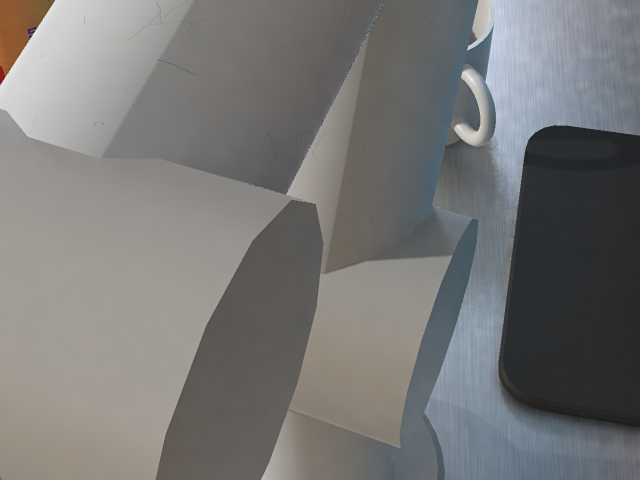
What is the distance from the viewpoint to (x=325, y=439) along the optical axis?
55.3 centimetres

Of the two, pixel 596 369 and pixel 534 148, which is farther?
pixel 534 148

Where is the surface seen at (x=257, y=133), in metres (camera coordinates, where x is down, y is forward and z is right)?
(-0.026, 0.299, -0.015)

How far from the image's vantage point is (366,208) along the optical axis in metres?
0.466

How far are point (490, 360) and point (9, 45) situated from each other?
0.374m

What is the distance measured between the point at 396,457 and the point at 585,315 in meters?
0.163

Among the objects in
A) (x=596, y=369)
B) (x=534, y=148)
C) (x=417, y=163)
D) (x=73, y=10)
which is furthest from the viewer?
(x=534, y=148)

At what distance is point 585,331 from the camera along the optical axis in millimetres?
739

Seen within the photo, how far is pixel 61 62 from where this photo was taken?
0.292 meters

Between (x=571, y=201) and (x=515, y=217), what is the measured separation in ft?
0.123

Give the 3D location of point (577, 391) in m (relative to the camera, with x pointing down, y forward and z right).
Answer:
(0.088, 0.714, 0.150)

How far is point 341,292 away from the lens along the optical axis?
1.559ft

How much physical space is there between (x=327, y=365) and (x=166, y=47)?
21.5 centimetres

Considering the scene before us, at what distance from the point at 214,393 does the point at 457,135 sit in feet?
1.957

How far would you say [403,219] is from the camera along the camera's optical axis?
1.565 feet

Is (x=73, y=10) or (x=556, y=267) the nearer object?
(x=73, y=10)

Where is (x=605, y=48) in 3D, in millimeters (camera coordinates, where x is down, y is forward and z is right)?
(-140, 896, 208)

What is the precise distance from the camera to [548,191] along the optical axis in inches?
31.64

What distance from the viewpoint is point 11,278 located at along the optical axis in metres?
0.252

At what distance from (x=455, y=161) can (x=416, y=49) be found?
40.1 cm

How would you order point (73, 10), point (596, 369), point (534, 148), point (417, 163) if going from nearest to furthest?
1. point (73, 10)
2. point (417, 163)
3. point (596, 369)
4. point (534, 148)

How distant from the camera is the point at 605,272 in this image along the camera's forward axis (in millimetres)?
765
